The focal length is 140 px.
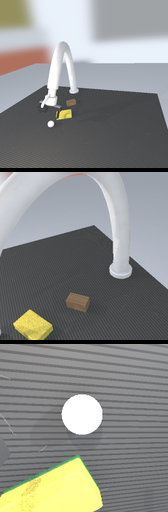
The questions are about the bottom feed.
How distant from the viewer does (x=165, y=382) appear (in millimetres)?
151

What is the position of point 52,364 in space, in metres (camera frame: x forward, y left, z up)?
(0.139, 0.030, 0.063)

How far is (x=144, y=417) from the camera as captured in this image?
0.550 ft

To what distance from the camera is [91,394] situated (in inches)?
6.01

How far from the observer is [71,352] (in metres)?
0.135

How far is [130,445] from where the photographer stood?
18.2 cm

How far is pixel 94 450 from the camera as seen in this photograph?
0.182m

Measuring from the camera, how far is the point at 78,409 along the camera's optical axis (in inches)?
4.76

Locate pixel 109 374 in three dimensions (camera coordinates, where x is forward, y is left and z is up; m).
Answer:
(0.145, -0.028, 0.059)

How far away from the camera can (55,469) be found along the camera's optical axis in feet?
0.582

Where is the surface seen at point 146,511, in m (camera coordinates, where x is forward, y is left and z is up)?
(0.238, -0.111, -0.145)

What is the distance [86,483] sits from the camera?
16.1cm
